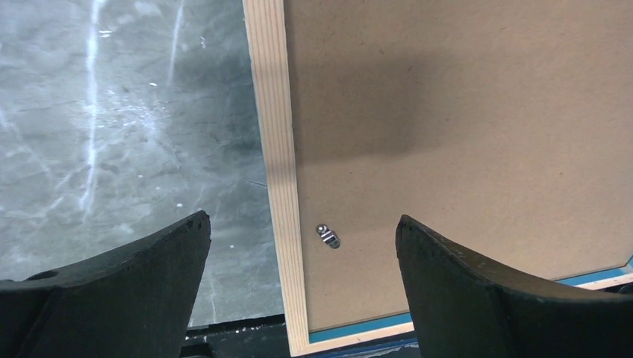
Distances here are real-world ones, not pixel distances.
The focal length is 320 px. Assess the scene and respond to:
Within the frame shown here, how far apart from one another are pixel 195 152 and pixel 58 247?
10.1cm

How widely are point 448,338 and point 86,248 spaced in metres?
0.195

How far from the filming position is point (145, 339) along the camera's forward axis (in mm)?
92

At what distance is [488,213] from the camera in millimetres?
238

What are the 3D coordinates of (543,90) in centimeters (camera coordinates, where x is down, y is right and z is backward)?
(-5.3, 13.4, -18.7)

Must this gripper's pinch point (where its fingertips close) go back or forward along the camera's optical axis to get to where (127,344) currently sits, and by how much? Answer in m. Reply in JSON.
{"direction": "back", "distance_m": 0.066}

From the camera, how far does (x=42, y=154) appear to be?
5.90 inches

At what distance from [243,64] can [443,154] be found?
12.9 cm

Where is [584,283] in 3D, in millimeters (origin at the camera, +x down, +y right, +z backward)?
(100, 260, -309)

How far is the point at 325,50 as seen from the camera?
0.149m

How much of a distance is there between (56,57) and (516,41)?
0.703 feet

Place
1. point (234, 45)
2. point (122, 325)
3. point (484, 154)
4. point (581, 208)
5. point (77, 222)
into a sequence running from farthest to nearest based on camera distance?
1. point (581, 208)
2. point (484, 154)
3. point (77, 222)
4. point (234, 45)
5. point (122, 325)

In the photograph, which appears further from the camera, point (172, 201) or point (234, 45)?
point (172, 201)

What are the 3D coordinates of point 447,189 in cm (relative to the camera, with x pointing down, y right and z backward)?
(0.6, 8.9, -21.6)

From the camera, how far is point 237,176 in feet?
0.582

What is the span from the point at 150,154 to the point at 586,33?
9.35 inches

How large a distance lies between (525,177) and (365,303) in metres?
0.155

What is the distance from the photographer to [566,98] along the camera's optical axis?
193mm

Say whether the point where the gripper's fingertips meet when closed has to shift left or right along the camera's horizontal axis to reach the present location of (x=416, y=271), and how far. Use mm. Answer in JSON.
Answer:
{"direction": "right", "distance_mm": 43}

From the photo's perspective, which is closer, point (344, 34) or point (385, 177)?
point (344, 34)

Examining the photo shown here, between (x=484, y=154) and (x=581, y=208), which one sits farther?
(x=581, y=208)

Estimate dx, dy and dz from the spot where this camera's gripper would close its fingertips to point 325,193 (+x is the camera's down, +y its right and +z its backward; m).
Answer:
(-0.010, 0.012, -0.047)

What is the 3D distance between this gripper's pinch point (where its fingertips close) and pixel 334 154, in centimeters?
4.9

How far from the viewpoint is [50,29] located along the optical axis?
0.124 metres

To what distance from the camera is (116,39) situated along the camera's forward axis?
13.0 cm

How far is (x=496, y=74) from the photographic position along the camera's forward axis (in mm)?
174

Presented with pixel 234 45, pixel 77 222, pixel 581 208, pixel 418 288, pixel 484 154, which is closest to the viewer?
pixel 418 288
